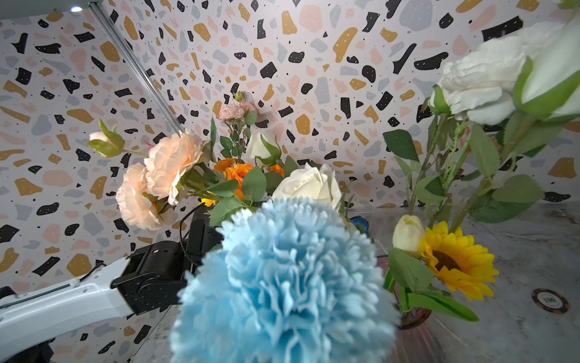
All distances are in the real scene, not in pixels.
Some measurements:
Query: Distance from point (146, 220) to point (409, 94)?
Result: ~22.9 inches.
Query: Camera distance of point (78, 168)?
Result: ~26.4 inches.
Query: Report the depth value at point (79, 314).
Result: ~10.2 inches.
Query: Is point (146, 220) nearer than 7 inches to the camera or not?
Result: Nope.
Query: Which of point (409, 94) and point (455, 335) is at the front, depth-wise?
Result: Point (455, 335).
Query: Point (112, 241) closer than 15 inches to the lens?
Result: Nope.
